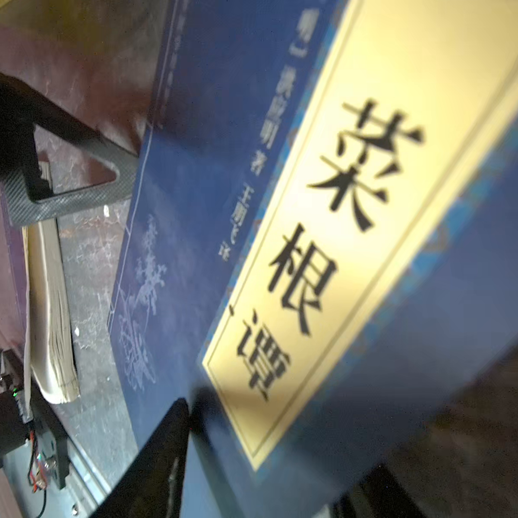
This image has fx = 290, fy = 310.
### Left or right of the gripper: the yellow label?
Right.

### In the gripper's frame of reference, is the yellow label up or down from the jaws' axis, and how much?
Up: 9.1 cm.

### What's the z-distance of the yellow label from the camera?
4.2 cm.

